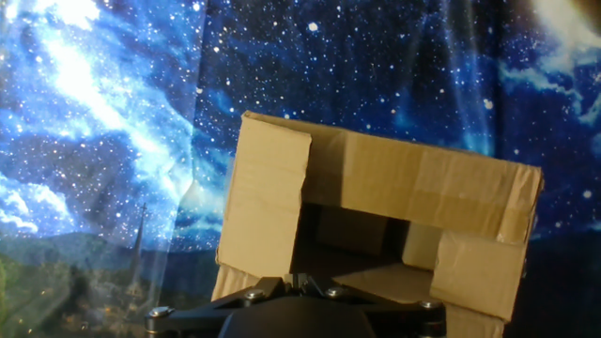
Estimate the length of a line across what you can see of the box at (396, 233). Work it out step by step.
Real size ~ 20.7 cm
Edges: (227, 203), (524, 256)
Size in the image = sqrt((524 - 227)**2 + (256 - 203)**2) = 302 px
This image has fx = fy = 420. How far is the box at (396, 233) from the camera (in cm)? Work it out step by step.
Depth = focal length * real size / size in the image = 420 * 20.7 / 302 = 28.8 cm
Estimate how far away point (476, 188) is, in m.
0.290
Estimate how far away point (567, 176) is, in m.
0.423
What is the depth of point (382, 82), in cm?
41.7
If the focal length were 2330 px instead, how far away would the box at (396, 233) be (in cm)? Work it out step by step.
Depth = focal length * real size / size in the image = 2330 * 20.7 / 302 = 159.7 cm
